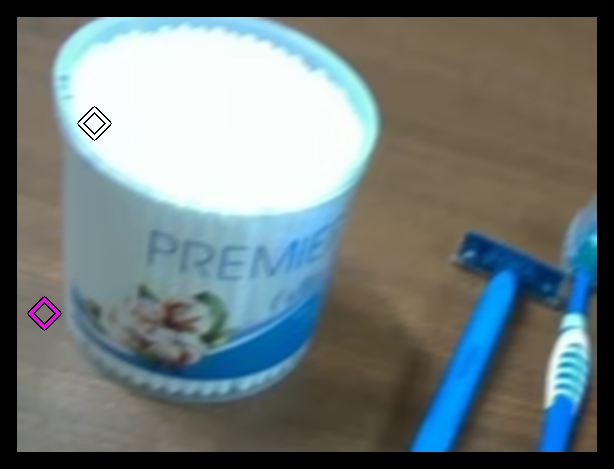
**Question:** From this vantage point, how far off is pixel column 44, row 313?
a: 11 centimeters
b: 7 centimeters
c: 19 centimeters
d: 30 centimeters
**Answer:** d: 30 centimeters

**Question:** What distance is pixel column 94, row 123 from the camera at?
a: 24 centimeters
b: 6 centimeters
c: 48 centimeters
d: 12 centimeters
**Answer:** a: 24 centimeters

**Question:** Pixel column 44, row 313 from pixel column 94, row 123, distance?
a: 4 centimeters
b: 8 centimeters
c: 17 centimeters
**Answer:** b: 8 centimeters

